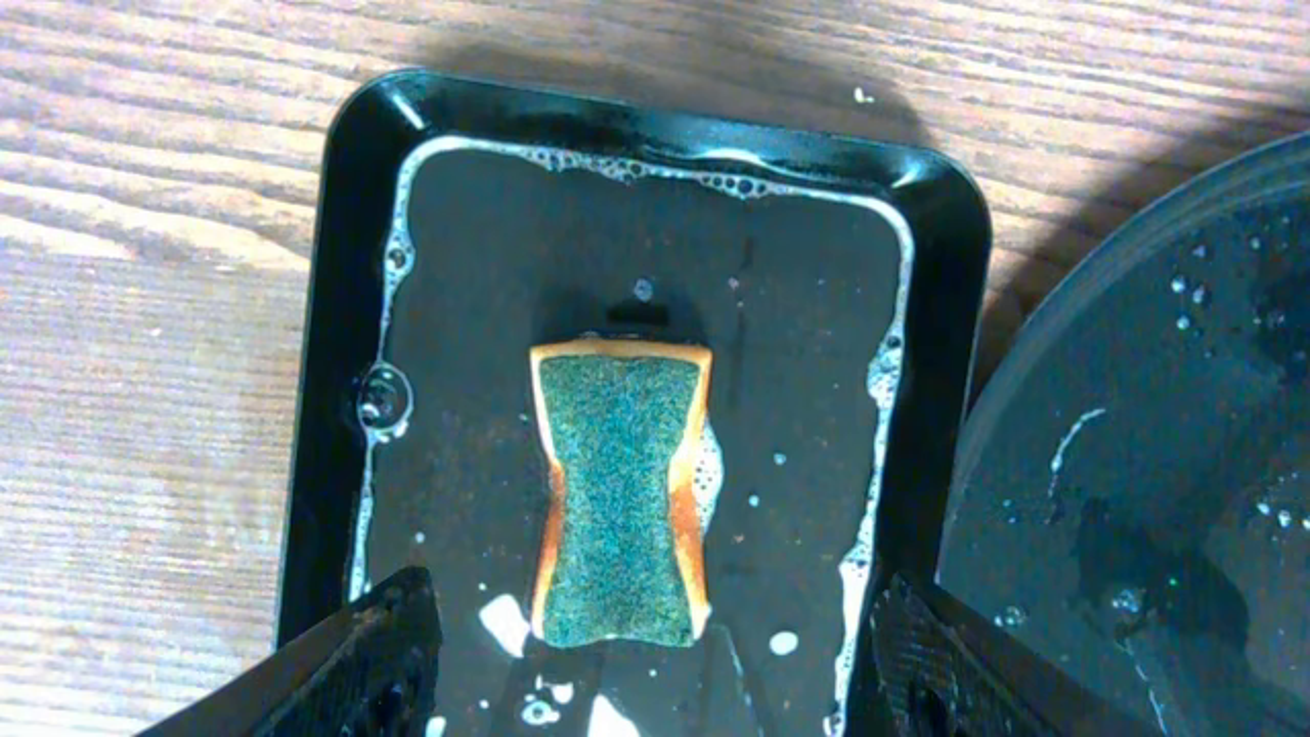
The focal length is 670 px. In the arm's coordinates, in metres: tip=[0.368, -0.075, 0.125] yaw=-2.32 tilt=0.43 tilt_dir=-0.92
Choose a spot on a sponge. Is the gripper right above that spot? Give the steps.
Sponge: at (621, 492)
Going straight down, the gripper lands at: (629, 476)
Offset right in the image ≈ -0.002 m
Offset up in the image ≈ -0.003 m
Image right, in the arm's axes = (cos(yaw), sin(yaw)) = (cos(-2.32), sin(-2.32)) = (-0.681, -0.732)
Image up, in the arm's axes = (-sin(yaw), cos(yaw)) = (0.732, -0.681)
Move = offset right × image right + offset up × image up = -0.002 × (-0.681, -0.732) + (-0.003) × (0.732, -0.681) = (-0.001, 0.004) m
Target = tip + move = (0.368, -0.075) + (-0.001, 0.004) = (0.367, -0.071) m
Length of the move = √((-0.001)² + 0.004²) = 0.004 m
Lined up (within 0.02 m)? 0.004 < 0.02, so yes
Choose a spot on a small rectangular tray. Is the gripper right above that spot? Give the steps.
Small rectangular tray: at (351, 308)
Going straight down, the gripper lands at: (629, 476)
Offset right in the image ≈ -0.082 m
Offset up in the image ≈ 0.049 m
Image right, in the arm's axes = (cos(yaw), sin(yaw)) = (cos(-2.32), sin(-2.32)) = (-0.681, -0.732)
Image up, in the arm's axes = (-sin(yaw), cos(yaw)) = (0.732, -0.681)
Move = offset right × image right + offset up × image up = -0.082 × (-0.681, -0.732) + 0.049 × (0.732, -0.681) = (0.092, 0.027) m
Target = tip + move = (0.368, -0.075) + (0.092, 0.027) = (0.460, -0.048) m
Length of the move = √(0.092² + 0.027²) = 0.096 m
Lined up (within 0.02 m)? 0.096 ≥ 0.02, so no
